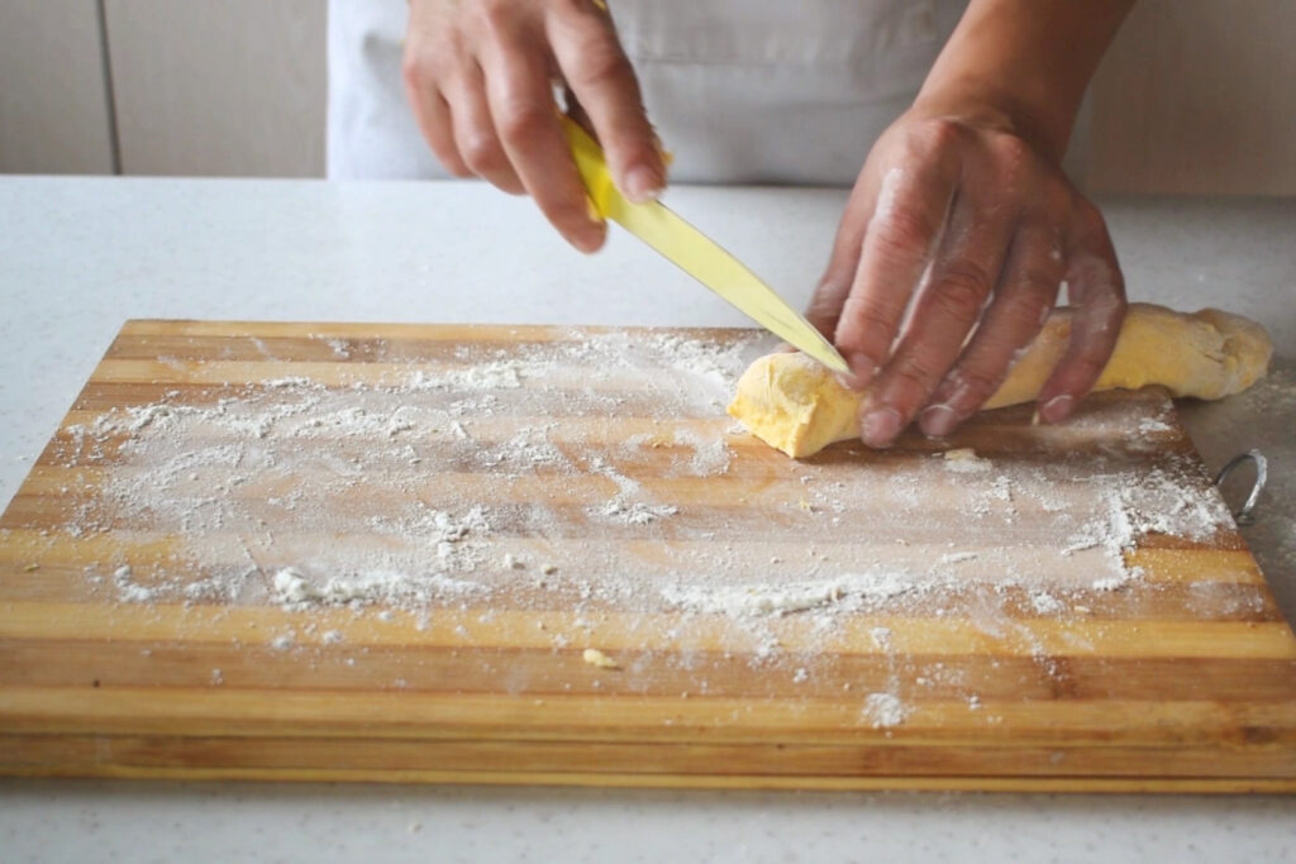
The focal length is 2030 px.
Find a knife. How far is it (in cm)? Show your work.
Location: (695, 254)
Edges: (562, 124), (848, 371)
Size in pixels = √((848 - 562)² + (371 - 124)²) = 378 px
Physical size ≈ 17.0 cm
Depth = focal length × physical size / size in pixels = 2030 × 17.0 / 378 = 91.3 cm
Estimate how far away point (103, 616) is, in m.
0.811
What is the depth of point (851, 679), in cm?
79.2
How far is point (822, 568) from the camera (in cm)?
85.7
